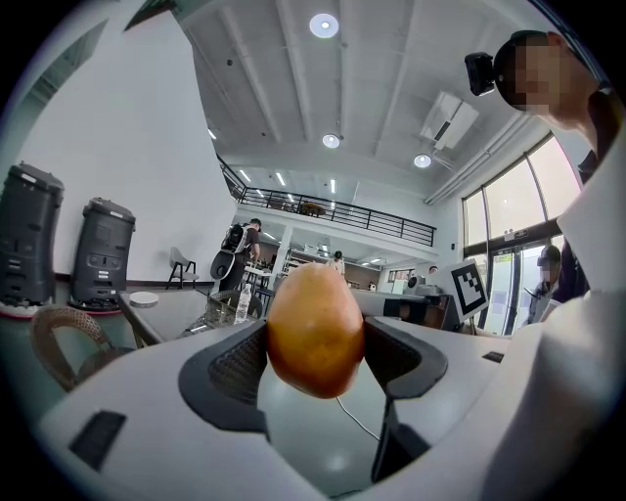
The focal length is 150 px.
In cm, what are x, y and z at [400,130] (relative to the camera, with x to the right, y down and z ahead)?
(266.9, -368.3, 344.7)

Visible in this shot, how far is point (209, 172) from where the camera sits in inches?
90.56

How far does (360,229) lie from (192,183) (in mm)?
4505

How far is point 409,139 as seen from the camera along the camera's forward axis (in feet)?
11.772

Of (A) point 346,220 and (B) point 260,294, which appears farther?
(A) point 346,220

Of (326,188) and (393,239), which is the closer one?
(393,239)

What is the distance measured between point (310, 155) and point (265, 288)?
5.422 meters

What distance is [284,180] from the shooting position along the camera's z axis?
737.4 cm

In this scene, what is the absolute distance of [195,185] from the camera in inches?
82.43

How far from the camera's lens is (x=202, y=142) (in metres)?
1.867

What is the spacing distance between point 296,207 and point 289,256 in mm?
1944

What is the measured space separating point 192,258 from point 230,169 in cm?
351.9

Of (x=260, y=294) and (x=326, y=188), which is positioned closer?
(x=260, y=294)

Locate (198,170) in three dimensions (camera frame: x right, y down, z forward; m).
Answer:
(-2.057, -1.396, 2.034)

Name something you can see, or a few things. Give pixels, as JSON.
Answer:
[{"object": "small white plate", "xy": [144, 298]}]

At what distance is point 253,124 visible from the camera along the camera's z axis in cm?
456.7

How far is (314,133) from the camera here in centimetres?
488.2

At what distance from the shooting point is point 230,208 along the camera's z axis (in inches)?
127.66
